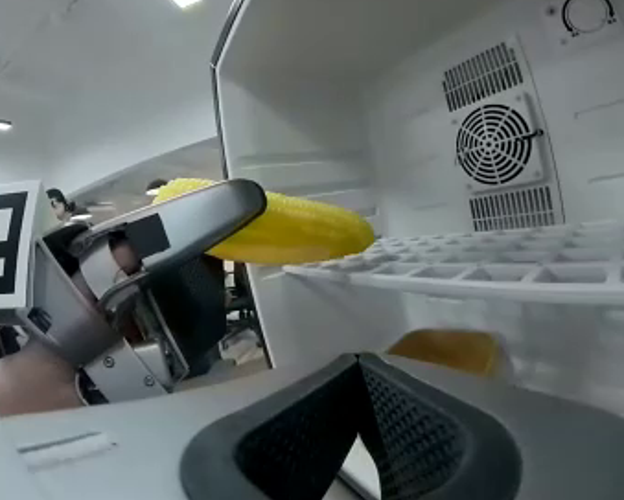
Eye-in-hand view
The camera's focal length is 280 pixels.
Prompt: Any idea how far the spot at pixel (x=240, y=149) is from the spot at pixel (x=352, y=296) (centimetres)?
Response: ~22.6 cm

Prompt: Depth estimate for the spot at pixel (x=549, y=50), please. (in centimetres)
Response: ~15.4 cm

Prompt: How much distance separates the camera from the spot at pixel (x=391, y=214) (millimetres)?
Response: ~381 mm

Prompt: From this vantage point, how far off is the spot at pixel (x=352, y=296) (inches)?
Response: ~14.2 in

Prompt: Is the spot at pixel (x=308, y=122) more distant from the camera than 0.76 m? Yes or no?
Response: No

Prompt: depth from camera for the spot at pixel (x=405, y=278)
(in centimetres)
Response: ~16.2 cm

